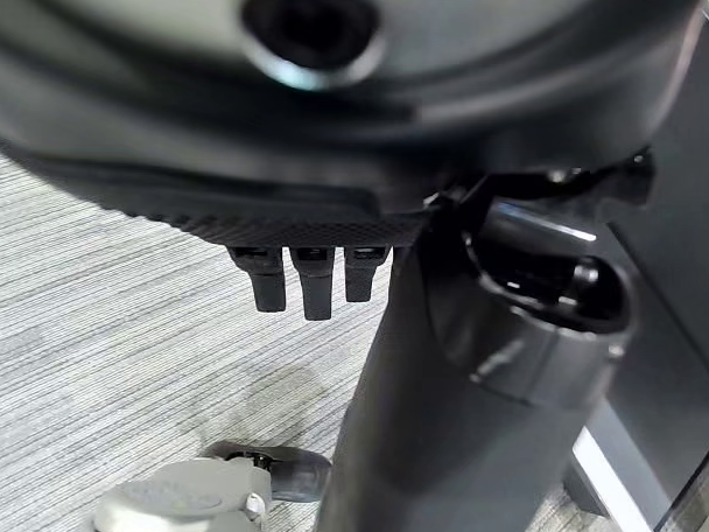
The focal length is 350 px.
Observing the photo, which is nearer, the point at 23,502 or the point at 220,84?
the point at 220,84

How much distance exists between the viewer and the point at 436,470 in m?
0.08

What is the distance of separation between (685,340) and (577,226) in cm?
75.0

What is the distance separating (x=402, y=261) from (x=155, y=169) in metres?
0.06

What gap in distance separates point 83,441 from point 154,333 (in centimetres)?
17.6

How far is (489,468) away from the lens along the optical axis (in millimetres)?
73

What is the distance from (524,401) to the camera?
67 mm

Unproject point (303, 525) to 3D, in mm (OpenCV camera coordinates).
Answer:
(-81, 414, 550)

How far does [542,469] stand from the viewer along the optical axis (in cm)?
7.0

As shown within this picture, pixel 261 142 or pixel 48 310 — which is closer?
pixel 261 142

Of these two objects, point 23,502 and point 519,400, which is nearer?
point 519,400

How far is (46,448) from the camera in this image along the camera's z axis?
50.2cm

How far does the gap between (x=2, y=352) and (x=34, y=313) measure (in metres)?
0.07

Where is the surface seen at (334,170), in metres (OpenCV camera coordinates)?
(-0.003, -0.016, 0.062)

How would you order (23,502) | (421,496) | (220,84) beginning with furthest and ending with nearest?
1. (23,502)
2. (421,496)
3. (220,84)

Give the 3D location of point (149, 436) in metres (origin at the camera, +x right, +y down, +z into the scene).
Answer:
(-0.309, 0.258, 0.533)

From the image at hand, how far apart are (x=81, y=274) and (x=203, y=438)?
1.052 ft

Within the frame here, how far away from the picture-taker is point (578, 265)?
0.07 metres

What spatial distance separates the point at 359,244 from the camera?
0.09 metres

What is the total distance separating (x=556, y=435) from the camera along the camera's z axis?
0.07 m

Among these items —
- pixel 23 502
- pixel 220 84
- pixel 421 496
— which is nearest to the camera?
pixel 220 84

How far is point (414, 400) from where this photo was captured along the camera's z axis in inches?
3.12

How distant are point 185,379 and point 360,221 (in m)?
0.59
